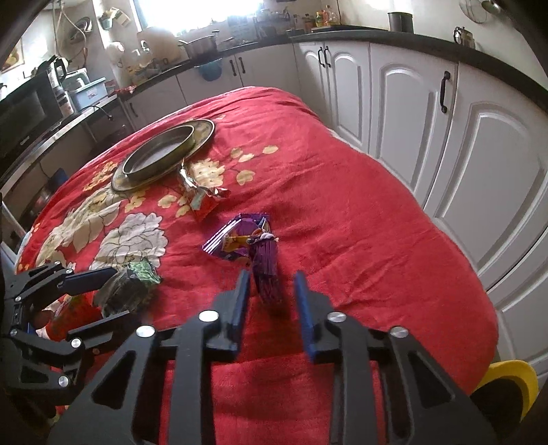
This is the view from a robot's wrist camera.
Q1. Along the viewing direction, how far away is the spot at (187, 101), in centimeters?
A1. 118.3 cm

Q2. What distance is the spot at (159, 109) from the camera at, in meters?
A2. 1.160 m

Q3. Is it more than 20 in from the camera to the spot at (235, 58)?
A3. yes

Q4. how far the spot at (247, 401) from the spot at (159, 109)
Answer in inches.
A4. 63.5 in

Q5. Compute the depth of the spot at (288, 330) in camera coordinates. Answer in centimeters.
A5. 11.1 cm

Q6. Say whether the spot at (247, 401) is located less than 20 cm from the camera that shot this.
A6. yes

